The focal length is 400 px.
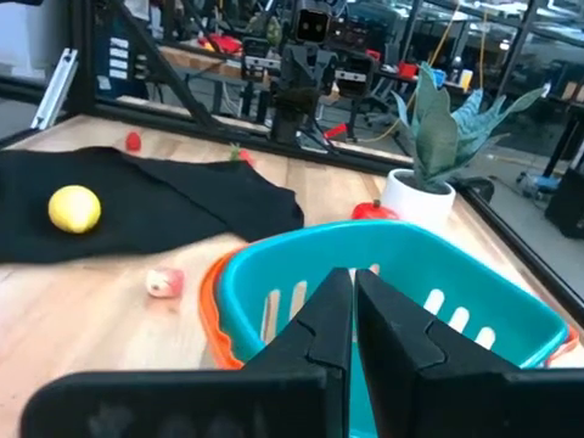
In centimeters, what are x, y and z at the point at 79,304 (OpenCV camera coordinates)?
(-16.5, 6.7, 32.2)

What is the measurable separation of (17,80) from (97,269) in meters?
0.580

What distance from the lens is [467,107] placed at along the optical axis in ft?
1.652

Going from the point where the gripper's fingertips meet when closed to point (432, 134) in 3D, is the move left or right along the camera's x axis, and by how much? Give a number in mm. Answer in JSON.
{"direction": "right", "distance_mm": 151}

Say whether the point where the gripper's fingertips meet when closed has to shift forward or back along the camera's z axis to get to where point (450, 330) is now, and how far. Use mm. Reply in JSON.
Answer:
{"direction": "back", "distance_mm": 39}

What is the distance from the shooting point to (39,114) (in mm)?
634

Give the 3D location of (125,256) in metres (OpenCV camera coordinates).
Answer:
(-0.156, 0.035, 0.387)

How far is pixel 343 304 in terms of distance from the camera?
0.080 meters

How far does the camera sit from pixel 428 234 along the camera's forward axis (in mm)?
351

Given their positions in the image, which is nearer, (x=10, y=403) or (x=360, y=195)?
(x=10, y=403)

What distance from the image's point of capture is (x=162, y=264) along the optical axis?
0.387 meters

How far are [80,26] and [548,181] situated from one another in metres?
4.442

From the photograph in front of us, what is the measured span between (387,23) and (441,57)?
0.827m

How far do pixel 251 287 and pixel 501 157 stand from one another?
5.638 meters

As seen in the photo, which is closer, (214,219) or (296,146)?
(214,219)

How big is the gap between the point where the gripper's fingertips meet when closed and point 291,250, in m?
0.175

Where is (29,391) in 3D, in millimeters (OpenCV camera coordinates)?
(-158, 105, 252)

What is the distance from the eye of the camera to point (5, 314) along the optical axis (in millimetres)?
299

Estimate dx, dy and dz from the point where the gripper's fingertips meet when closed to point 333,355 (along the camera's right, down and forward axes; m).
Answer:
(-0.013, 0.003, -0.047)

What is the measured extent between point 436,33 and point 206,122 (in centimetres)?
456.1

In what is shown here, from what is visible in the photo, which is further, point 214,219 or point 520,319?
point 214,219

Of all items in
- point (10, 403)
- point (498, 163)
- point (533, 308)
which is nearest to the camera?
point (10, 403)

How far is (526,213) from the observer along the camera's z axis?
11.380 ft

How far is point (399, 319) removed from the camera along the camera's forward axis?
74mm

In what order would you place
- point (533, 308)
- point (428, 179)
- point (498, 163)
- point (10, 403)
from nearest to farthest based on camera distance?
point (10, 403) → point (533, 308) → point (428, 179) → point (498, 163)

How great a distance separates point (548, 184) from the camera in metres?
3.867

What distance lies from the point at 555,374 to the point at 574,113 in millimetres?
4673
